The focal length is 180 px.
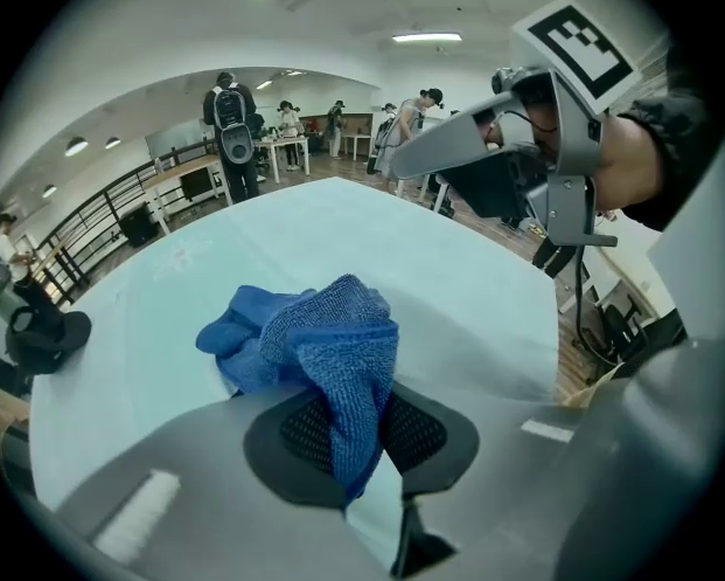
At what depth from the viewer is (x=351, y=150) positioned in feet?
15.724

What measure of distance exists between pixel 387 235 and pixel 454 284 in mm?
168

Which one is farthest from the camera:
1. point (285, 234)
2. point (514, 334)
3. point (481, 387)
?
point (285, 234)

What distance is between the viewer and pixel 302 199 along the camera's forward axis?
45.4cm

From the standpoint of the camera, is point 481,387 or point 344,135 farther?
point 344,135

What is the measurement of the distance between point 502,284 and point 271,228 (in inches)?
19.00

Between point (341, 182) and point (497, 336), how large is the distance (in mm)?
636

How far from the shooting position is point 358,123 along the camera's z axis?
13.276 ft

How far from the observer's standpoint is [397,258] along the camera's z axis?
1.003 ft

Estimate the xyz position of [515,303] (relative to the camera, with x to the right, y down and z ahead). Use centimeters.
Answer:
(27.1, 2.4, 25.6)

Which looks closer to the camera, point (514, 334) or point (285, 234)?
point (514, 334)

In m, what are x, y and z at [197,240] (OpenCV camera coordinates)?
(-0.370, -0.112, 0.299)

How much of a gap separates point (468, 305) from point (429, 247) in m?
0.148

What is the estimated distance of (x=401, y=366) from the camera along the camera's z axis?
184 millimetres

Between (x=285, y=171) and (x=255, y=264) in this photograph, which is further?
(x=285, y=171)

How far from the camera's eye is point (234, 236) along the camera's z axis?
31.5 cm

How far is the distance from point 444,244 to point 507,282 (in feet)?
0.491

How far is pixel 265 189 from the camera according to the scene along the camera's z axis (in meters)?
2.389

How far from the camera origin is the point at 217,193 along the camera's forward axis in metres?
2.187

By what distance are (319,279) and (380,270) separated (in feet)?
0.320

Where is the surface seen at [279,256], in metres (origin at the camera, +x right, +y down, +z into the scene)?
(-0.143, -0.058, 0.284)

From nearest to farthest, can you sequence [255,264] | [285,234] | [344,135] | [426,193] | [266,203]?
[255,264] → [285,234] → [266,203] → [426,193] → [344,135]

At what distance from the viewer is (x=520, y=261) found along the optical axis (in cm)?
34.8
